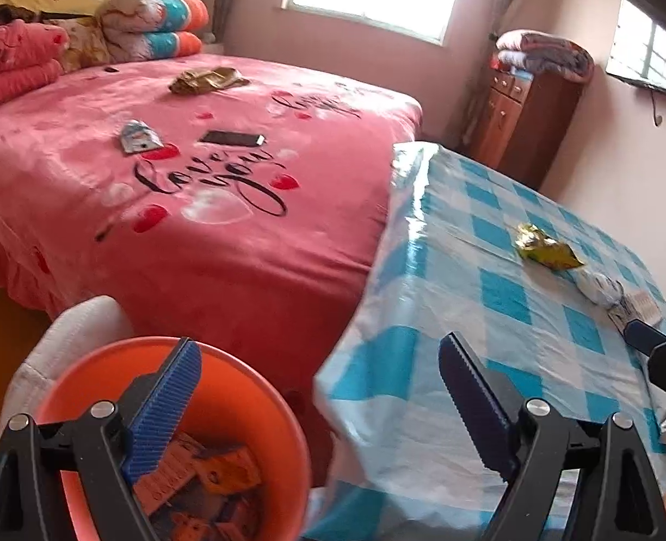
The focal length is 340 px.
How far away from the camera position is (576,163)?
125.3cm

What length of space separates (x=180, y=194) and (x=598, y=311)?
1.954ft

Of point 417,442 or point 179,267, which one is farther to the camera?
point 179,267

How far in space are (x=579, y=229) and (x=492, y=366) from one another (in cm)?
46.8

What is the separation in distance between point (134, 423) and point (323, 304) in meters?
0.31

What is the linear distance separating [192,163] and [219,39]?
2.72m

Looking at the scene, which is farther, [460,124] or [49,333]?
[460,124]

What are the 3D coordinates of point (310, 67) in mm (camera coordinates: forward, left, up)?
(2505, 178, 1758)

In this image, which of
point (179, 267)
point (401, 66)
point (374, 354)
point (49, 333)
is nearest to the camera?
point (374, 354)

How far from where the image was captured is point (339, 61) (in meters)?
2.44

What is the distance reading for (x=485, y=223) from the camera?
38.0 centimetres

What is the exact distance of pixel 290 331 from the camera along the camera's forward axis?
372 mm

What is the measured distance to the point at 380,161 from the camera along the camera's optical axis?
2.320 feet

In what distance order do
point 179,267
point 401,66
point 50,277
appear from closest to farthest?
point 179,267 → point 50,277 → point 401,66

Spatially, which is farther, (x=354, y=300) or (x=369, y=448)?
(x=354, y=300)

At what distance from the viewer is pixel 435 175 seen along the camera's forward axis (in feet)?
1.46

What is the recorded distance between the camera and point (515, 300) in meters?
0.28

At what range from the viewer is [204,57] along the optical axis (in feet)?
5.33

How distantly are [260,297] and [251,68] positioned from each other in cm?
154.2

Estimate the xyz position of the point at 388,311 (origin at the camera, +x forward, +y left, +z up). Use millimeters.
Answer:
(242, -41, -30)

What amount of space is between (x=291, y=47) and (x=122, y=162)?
2.59m

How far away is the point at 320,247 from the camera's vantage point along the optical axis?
42.9 centimetres

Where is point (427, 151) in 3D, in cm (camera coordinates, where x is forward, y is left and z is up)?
(51.3, -15.9, 19.4)
